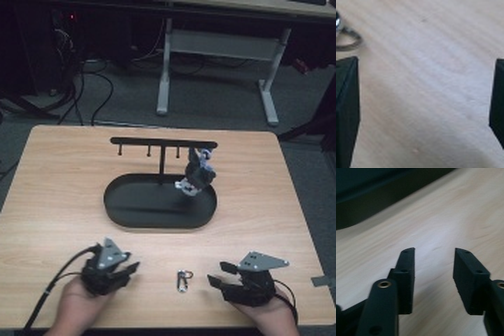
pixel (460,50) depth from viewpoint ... 147 mm
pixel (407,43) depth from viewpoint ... 152 mm
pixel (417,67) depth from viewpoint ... 144 mm
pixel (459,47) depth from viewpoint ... 148 mm
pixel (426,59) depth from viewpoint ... 146 mm
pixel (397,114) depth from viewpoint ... 133 mm
